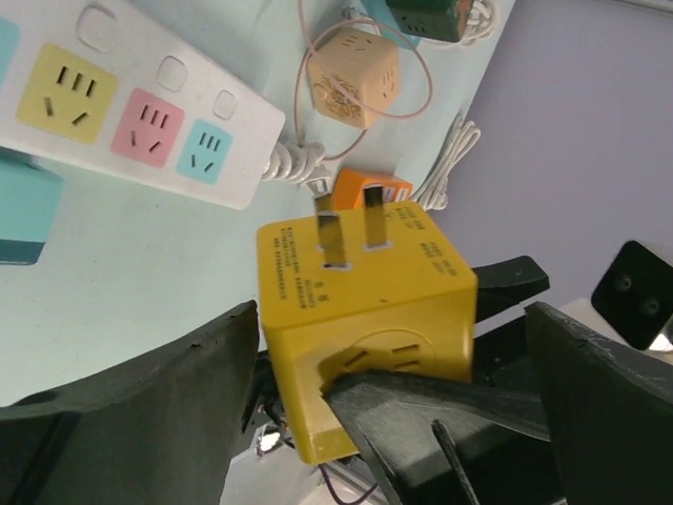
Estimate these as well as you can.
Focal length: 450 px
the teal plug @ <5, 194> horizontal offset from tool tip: 6.4 inches left.
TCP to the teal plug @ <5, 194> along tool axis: 2.3 inches.
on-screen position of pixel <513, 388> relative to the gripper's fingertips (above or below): Below.
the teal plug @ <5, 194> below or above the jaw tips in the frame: Above.
